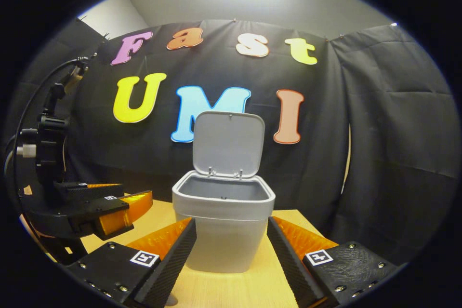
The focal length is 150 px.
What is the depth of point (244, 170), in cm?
44.9
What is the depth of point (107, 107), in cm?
60.3
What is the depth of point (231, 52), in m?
0.654
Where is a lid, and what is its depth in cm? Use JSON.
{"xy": [229, 132], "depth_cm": 41.5}
